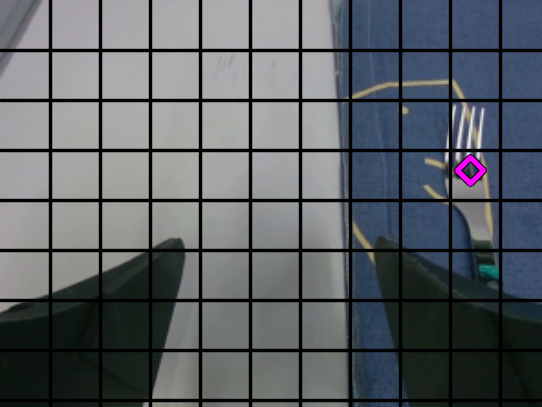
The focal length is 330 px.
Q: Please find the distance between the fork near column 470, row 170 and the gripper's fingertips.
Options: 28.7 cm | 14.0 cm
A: 14.0 cm
